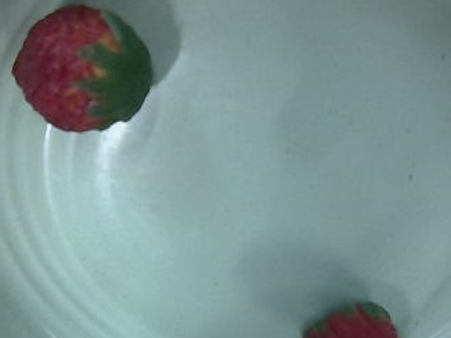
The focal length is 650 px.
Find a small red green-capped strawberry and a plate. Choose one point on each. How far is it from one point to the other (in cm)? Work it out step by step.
Small red green-capped strawberry: at (83, 71), depth ≈ 15.4 cm
Plate: at (388, 117), depth ≈ 17.7 cm
Gap across the image ≈ 7.8 cm
Depth gap = 17.7 - 15.4 = 2.3 cm
Total distance = √(gap across the image² + depth gap²) = √(7.8² + 2.3²) = 8.1 cm
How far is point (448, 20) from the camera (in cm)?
15.7
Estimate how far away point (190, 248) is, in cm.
21.0
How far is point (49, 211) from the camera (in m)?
0.203
